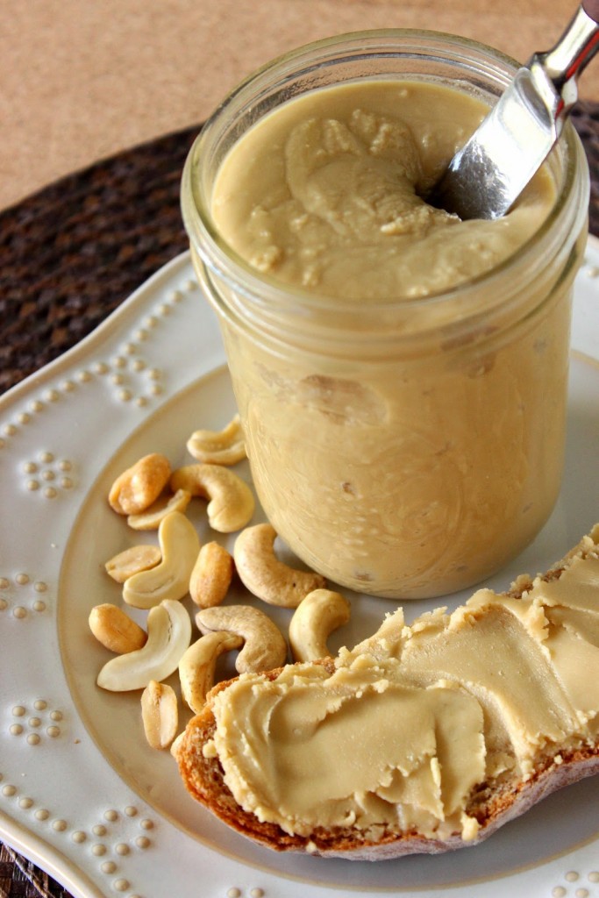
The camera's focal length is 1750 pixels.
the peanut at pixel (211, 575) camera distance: 41.6 centimeters
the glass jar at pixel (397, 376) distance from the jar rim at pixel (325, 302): 2.2 centimeters
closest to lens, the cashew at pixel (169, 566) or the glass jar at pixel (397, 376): The glass jar
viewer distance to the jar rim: 33.4 centimeters
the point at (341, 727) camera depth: 36.4 centimeters
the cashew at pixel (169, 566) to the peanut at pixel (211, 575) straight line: 1.3 centimeters
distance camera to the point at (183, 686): 39.7 centimeters
